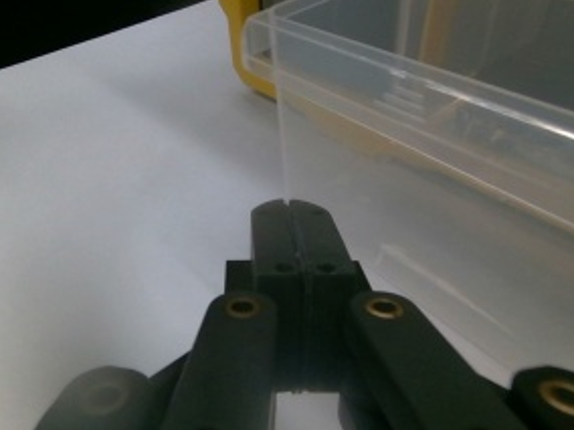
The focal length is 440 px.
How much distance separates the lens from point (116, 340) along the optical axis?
0.165m

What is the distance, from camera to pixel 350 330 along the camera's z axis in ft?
0.234

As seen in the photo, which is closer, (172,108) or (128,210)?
(128,210)

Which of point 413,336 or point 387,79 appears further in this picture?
point 387,79

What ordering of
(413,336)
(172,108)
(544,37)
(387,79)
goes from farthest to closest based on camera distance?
(172,108) > (544,37) > (387,79) > (413,336)

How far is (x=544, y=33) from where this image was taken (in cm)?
17.1

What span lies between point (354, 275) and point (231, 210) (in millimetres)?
143

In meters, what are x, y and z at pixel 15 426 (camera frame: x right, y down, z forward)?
(-0.092, 0.072, 0.141)

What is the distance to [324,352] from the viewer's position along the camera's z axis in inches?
3.15

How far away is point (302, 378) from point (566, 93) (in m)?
0.159

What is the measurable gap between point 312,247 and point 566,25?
0.141 m

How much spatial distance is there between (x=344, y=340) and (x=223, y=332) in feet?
0.083

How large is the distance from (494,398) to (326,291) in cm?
3.2

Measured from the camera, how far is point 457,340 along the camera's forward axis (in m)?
0.164

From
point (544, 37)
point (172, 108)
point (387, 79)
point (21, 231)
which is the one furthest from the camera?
point (172, 108)

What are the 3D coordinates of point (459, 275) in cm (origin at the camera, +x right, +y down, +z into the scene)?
(7.0, 2.5, 18.6)

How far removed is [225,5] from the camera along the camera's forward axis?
275 millimetres

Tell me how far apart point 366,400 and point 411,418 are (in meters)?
0.017

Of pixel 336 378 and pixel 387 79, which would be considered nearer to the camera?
pixel 336 378

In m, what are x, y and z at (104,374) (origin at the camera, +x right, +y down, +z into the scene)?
(-0.025, 0.022, 0.059)

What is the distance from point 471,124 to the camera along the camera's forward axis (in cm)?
9.4

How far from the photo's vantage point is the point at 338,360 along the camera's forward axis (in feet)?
0.262

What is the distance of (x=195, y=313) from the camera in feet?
0.570
